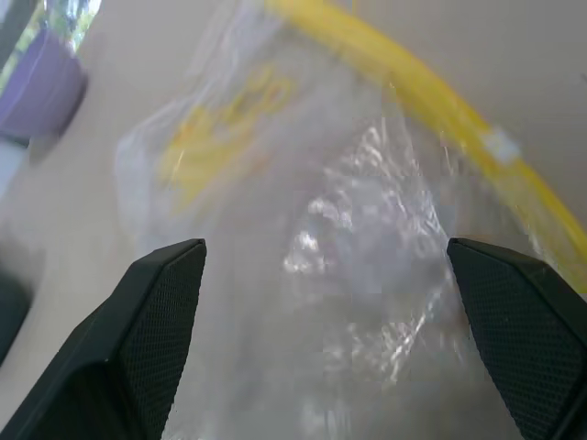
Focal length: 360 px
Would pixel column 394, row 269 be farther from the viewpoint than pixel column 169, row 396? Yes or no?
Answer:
Yes.
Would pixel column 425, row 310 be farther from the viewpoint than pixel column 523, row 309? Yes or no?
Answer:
Yes.
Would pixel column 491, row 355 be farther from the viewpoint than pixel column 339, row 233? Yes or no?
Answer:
No.
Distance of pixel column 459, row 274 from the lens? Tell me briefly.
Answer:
Measured from the camera, pixel column 459, row 274 is 94 mm away.
